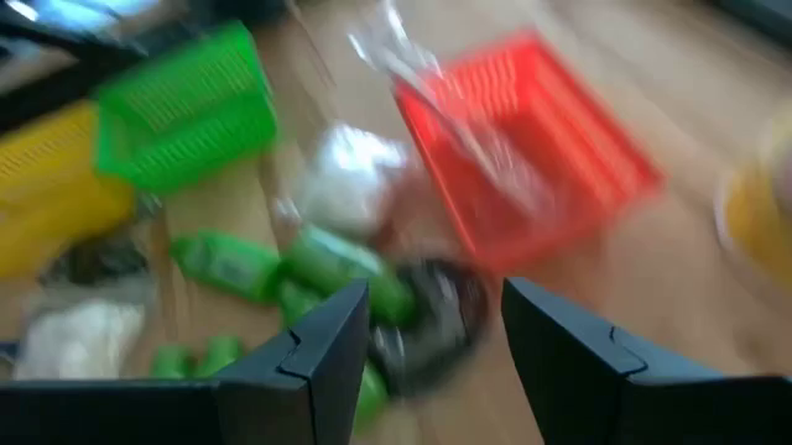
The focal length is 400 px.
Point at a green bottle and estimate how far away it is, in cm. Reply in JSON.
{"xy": [220, 260], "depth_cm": 28.2}
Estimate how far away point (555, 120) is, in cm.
28.9
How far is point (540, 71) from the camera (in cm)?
28.9
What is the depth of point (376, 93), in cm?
37.1
